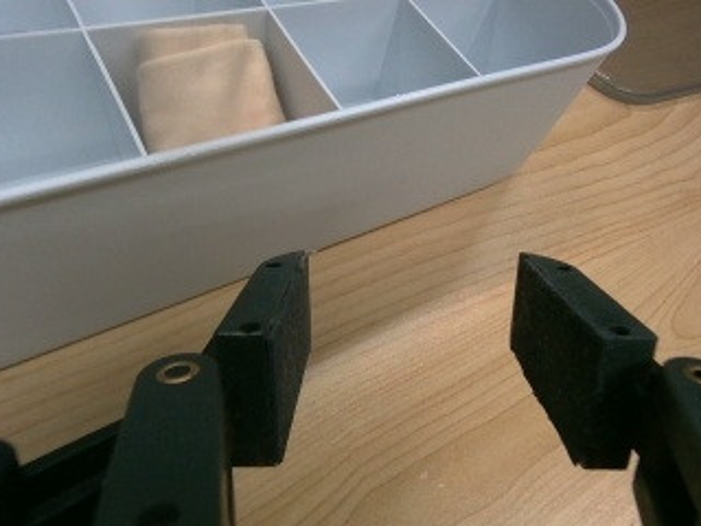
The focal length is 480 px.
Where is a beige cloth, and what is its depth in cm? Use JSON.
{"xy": [209, 97], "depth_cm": 15.4}
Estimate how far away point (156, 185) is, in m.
0.105
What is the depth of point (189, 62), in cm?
14.7
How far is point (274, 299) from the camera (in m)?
0.082
